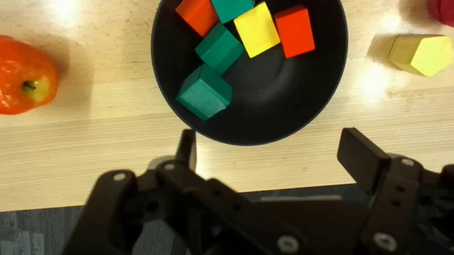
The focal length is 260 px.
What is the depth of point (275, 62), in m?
0.29
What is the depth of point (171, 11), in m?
0.23
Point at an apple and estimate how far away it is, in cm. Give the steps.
Pixel: (25, 73)
Opposite edges: (29, 45), (29, 110)
Apparent size = 110 - 45 = 65 px
Actual size ≈ 6.4 cm
Distance = focal length * actual size / apparent size = 260 * 6.4 / 65 = 25.6 cm
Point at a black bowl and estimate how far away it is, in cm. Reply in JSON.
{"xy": [269, 106], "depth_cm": 29.4}
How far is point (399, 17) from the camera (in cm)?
27.4
